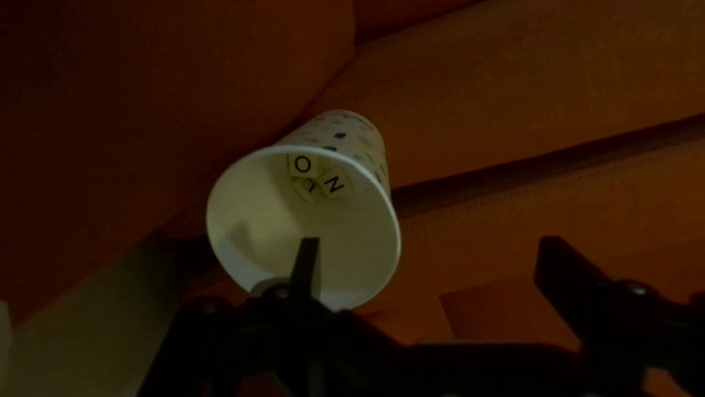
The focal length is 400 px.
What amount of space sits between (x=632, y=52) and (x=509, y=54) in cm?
6.5

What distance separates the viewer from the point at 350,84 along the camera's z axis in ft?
0.887

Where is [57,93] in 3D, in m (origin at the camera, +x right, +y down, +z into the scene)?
(-0.094, -0.034, 0.128)

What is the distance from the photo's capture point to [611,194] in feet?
0.885

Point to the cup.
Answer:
[254,193]

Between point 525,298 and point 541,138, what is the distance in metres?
0.332

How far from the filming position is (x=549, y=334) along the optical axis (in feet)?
1.812

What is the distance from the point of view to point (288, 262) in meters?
0.211

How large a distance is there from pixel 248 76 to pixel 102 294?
0.807ft

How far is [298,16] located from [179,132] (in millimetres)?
113

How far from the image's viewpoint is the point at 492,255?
301 millimetres

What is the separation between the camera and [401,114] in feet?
0.856

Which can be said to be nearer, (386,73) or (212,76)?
(212,76)

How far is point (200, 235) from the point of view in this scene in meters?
0.343

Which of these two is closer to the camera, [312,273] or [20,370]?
[312,273]

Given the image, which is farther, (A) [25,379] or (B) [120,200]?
(A) [25,379]

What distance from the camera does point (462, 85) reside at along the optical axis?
248 millimetres

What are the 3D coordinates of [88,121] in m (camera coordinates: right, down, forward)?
(-0.090, -0.027, 0.137)
